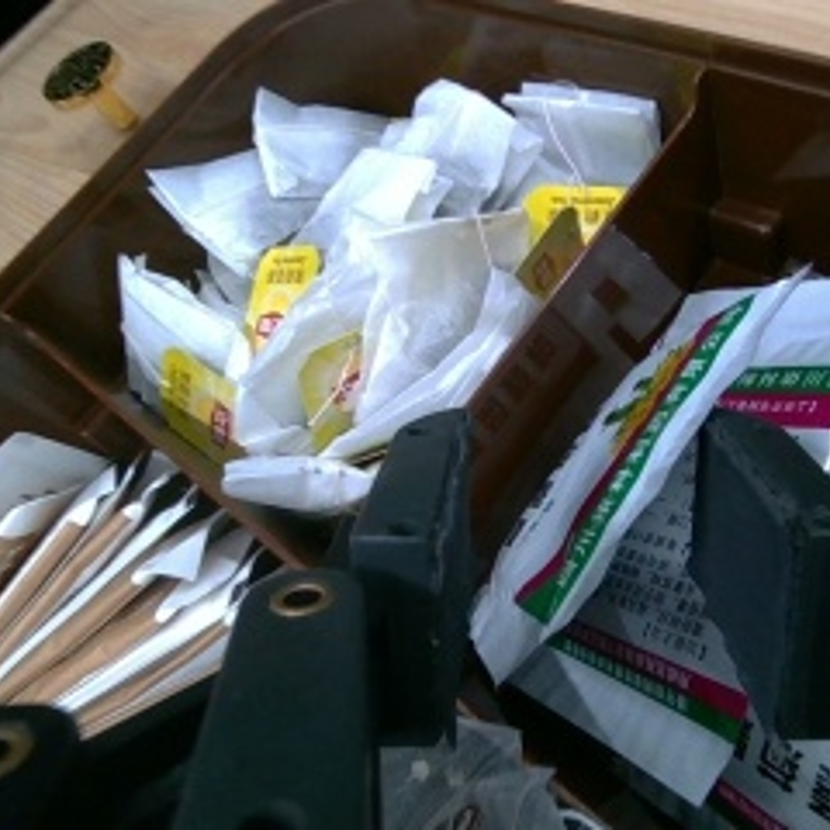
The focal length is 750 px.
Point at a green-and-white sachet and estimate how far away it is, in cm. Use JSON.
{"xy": [651, 451], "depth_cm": 13.0}
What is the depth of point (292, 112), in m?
0.209
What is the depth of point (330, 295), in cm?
15.5
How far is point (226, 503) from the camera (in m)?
0.142
